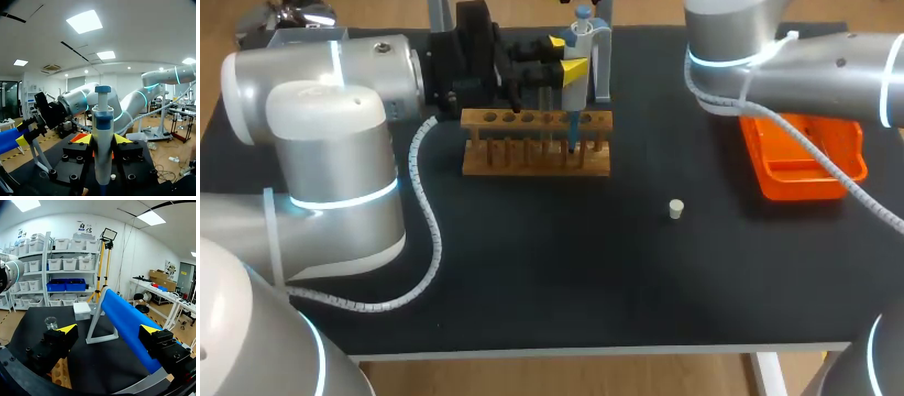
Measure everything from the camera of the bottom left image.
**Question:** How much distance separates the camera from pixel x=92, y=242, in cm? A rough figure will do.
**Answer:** Approximately 150 cm.

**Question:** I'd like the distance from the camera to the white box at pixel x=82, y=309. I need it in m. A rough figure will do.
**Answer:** Approximately 0.55 m.

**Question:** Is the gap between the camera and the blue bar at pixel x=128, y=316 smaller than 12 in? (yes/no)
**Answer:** Yes.

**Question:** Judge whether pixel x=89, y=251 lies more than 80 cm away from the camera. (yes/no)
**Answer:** Yes.

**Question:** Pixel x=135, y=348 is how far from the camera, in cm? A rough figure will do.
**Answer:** Approximately 13 cm.

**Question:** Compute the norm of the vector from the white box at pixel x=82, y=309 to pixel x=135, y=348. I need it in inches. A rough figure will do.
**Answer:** Approximately 18 in.

